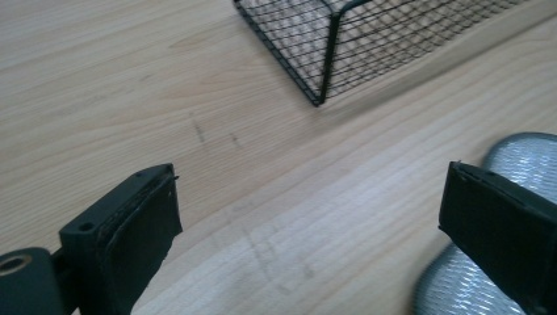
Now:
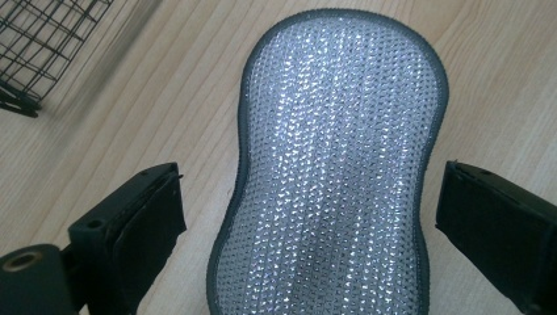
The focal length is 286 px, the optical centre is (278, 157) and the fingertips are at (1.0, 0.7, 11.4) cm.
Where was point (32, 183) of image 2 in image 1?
[284, 145]
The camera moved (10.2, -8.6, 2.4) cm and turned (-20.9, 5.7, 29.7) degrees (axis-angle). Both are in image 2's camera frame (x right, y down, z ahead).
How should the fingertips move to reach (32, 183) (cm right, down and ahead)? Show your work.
Match in image 1: (284, 145)
Lens distortion: small
With the camera's turn undone = (284, 145) rotated by (20.9, -5.7, -29.7) degrees = (220, 45)
Parallax in x = 220 - 32 = 188 px
Pixels from centre = 220 - 278 = -58 px
Depth = (focal length * move right - pixels from centre * move ahead) / parallax = (286 * 10.2 - (-58) * 2.4) / 188 = (2917.2 - (-139.2)) / 188 = 3056.4 / 188 = 16.3 cm
Right of the camera: about -14.2 cm
Down from the camera: about 1.5 cm
From the fingertips = (right, down, depth) - fingertips = (-14.2, 1.5, 16.3) - (1.0, 0.7, 11.4) = (-15.2, 0.8, 4.9) cm
Between the fingers? no
